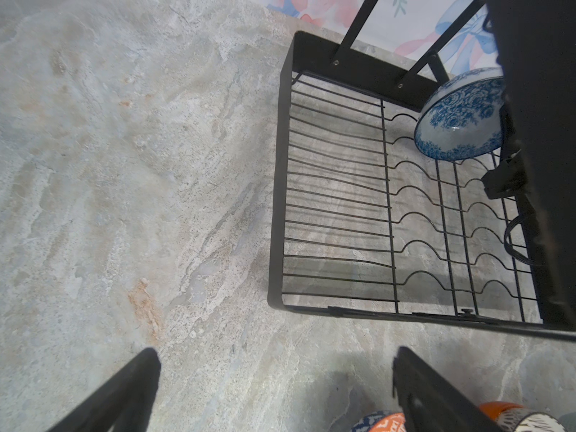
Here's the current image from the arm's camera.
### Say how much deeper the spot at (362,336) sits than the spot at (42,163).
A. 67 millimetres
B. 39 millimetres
A.

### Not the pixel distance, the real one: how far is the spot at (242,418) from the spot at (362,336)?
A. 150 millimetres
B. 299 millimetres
A.

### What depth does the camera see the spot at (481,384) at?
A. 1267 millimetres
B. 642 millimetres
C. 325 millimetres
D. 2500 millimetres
C.

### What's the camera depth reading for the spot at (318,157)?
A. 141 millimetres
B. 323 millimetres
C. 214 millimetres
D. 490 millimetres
B.

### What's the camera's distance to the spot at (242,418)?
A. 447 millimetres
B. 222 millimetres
B.

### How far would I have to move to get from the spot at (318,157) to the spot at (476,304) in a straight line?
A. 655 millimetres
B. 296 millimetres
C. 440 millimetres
B.

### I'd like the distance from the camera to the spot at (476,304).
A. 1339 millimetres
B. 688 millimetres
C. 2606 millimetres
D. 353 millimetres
D.

